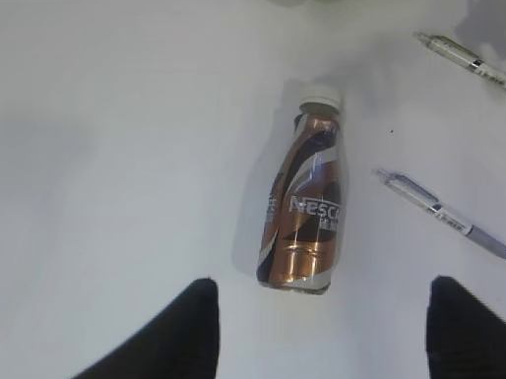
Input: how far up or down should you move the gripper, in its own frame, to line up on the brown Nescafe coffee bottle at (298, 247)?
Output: down by 95 mm
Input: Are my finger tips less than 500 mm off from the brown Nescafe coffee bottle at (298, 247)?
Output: yes
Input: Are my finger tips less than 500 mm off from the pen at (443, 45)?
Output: yes
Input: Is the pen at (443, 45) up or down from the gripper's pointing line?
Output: up
